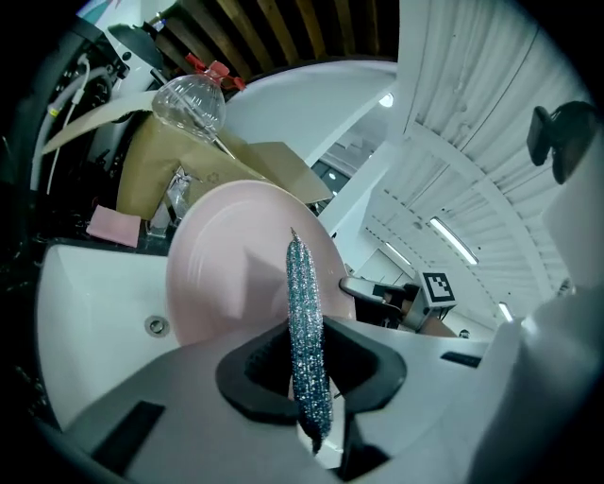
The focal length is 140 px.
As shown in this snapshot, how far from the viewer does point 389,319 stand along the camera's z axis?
184mm

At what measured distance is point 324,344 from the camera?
80mm

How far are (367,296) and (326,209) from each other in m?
1.513

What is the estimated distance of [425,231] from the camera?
8.942 feet

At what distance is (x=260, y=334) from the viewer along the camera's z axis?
72mm

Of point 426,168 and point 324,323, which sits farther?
point 426,168

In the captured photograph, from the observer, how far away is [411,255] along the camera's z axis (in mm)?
3791

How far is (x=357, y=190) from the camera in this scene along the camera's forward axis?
5.073 feet

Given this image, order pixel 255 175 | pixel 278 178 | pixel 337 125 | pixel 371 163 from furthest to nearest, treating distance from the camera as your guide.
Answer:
pixel 371 163
pixel 337 125
pixel 278 178
pixel 255 175

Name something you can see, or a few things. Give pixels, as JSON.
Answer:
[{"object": "small round metal fitting", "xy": [156, 326]}, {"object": "clear plastic bottle", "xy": [189, 104]}]

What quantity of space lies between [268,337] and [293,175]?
2.521 ft

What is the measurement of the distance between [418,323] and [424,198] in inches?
115.40

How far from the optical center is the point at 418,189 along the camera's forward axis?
201.9 centimetres

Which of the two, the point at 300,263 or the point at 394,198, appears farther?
the point at 394,198

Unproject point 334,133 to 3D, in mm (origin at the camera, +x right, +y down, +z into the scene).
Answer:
(204, -748, 810)

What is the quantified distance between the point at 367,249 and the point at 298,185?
15.773 ft

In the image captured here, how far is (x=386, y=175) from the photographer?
7.921 feet

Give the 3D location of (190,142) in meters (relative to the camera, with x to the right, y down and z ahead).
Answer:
(-0.234, -0.210, 0.208)
